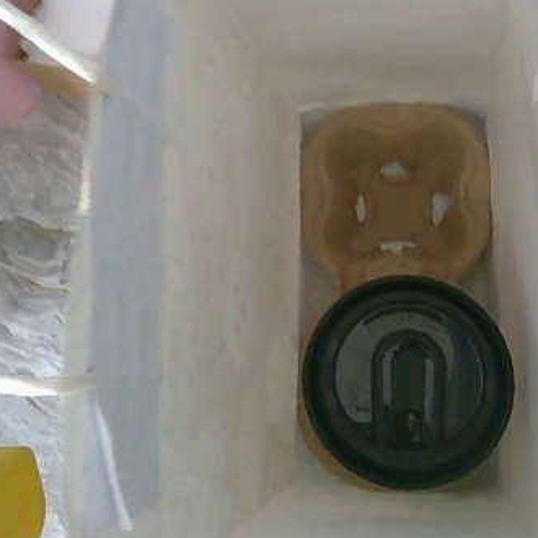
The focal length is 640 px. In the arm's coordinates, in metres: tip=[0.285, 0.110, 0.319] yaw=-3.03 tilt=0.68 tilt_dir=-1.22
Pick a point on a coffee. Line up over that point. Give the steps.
Coffee: at (406, 383)
Going straight down, the gripper lands at: (394, 407)
Offset right in the image ≈ 0.005 m
Offset up in the image ≈ 0.009 m
Image right, in the arm's axes = (cos(yaw), sin(yaw)) = (cos(-3.03), sin(-3.03)) = (-0.994, -0.111)
Image up, in the arm's axes = (-sin(yaw), cos(yaw)) = (0.111, -0.994)
Move = offset right × image right + offset up × image up = 0.005 × (-0.994, -0.111) + 0.009 × (0.111, -0.994) = (-0.004, -0.010) m
Target = tip + move = (0.285, 0.110) + (-0.004, -0.010) = (0.281, 0.100) m
Distance to move = √((-0.004)² + (-0.010)²) = 0.011 m
Lined up before moving (within 0.02 m)? 0.011 < 0.02, so yes
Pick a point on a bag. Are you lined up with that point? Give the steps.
Bag: at (176, 250)
Going straight down, the gripper lands at: (394, 407)
Offset right in the image ≈ -0.062 m
Offset up in the image ≈ 0.054 m
Image right, in the arm's axes = (cos(yaw), sin(yaw)) = (cos(-3.03), sin(-3.03)) = (-0.994, -0.111)
Image up, in the arm's axes = (-sin(yaw), cos(yaw)) = (0.111, -0.994)
Move = offset right × image right + offset up × image up = -0.062 × (-0.994, -0.111) + 0.054 × (0.111, -0.994) = (0.068, -0.047) m
Target = tip + move = (0.285, 0.110) + (0.068, -0.047) = (0.353, 0.063) m
Distance to move = √(0.068² + (-0.047)²) = 0.083 m
Lined up (within 0.02 m)? 0.083 ≥ 0.02, so no
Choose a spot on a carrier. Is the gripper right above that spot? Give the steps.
Carrier: at (395, 189)
Going straight down, the gripper lands at: (394, 407)
Offset right in the image ≈ -0.002 m
Offset up in the image ≈ 0.127 m
Image right, in the arm's axes = (cos(yaw), sin(yaw)) = (cos(-3.03), sin(-3.03)) = (-0.994, -0.111)
Image up, in the arm's axes = (-sin(yaw), cos(yaw)) = (0.111, -0.994)
Move = offset right × image right + offset up × image up = -0.002 × (-0.994, -0.111) + 0.127 × (0.111, -0.994) = (0.016, -0.126) m
Target = tip + move = (0.285, 0.110) + (0.016, -0.126) = (0.301, -0.016) m
Distance to move = √(0.016² + (-0.126)²) = 0.127 m
Lined up (within 0.02 m)? 0.127 ≥ 0.02, so no
